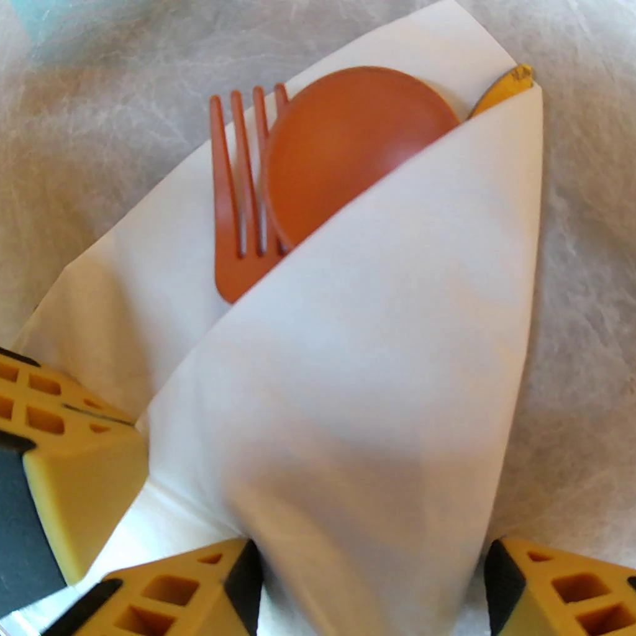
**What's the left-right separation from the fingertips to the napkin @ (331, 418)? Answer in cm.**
Left 0.9 cm.

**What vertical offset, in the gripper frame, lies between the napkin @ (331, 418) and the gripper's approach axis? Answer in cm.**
Up 3.4 cm.

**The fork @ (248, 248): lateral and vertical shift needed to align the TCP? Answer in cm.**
Left 2.8 cm; up 6.3 cm.

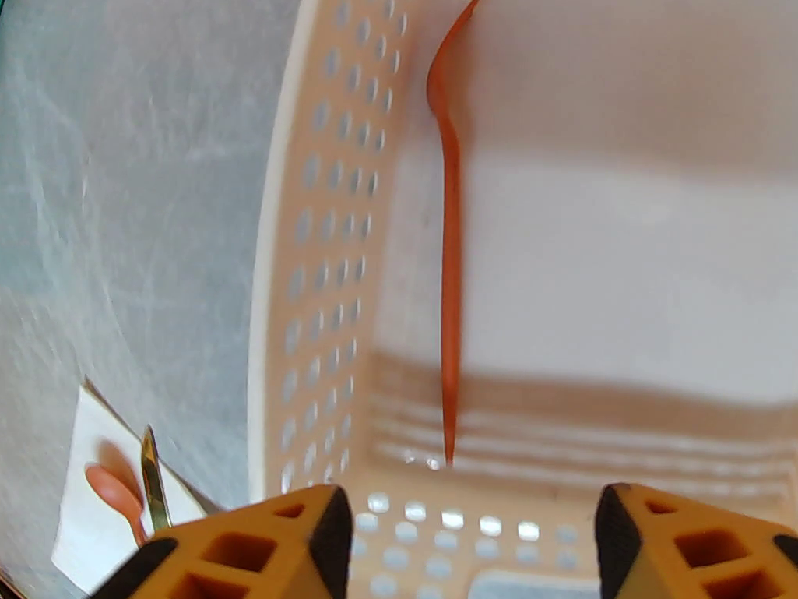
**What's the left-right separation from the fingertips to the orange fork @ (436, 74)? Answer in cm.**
Left 1.2 cm.

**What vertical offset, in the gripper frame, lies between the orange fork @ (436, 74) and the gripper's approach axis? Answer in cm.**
Up 5.1 cm.

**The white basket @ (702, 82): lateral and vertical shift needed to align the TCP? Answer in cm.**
Right 9.1 cm; up 5.4 cm.

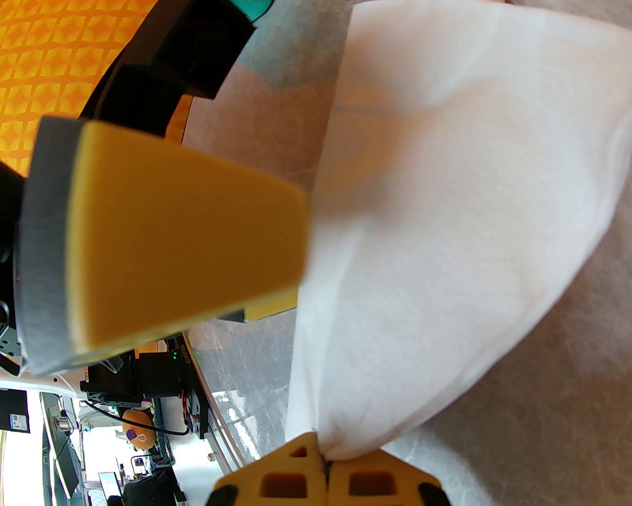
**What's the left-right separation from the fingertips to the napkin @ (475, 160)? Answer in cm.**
Right 4.3 cm.

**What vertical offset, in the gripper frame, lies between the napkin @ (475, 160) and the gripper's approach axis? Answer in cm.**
Up 7.5 cm.

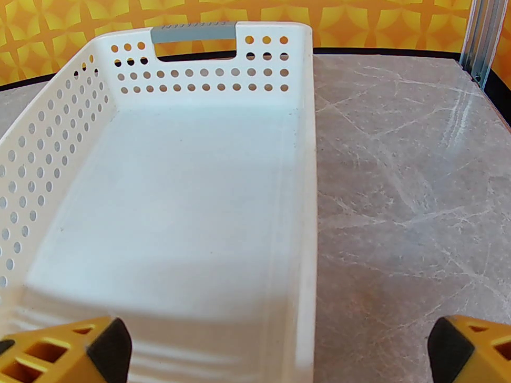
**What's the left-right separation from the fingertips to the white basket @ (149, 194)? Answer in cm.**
Left 9.5 cm.

